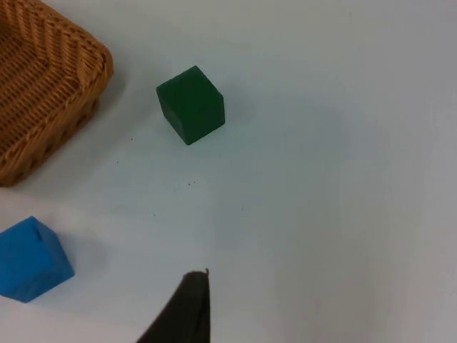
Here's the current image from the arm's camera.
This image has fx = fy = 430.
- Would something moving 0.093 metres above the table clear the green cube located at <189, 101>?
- Yep.
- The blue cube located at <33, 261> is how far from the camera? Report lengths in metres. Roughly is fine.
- Around 0.36 metres.
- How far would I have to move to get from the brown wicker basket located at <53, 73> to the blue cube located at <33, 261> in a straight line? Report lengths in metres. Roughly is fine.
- Around 0.23 metres.
